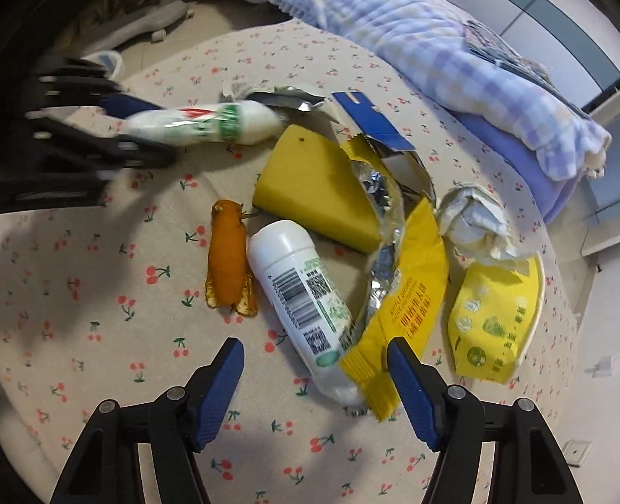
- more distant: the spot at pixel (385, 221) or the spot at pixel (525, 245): The spot at pixel (525, 245).
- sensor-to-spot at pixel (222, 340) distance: 142 mm.
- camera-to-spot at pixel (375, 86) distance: 264 mm.
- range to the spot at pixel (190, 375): 130 mm.
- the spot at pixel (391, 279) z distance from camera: 126 mm.
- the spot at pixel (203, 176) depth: 173 mm.
